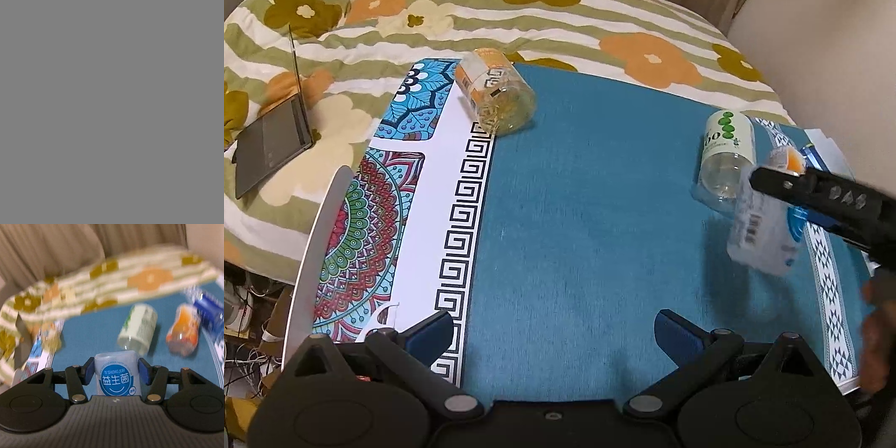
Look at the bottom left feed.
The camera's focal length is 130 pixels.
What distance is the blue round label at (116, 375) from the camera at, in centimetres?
12.0 cm

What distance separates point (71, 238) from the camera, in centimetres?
96.1 cm

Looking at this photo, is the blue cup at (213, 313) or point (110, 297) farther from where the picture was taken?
point (110, 297)

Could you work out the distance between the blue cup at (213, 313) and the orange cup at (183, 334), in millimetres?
83 mm

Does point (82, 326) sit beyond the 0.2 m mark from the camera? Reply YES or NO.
YES

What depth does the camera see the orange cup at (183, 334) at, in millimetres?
187 mm

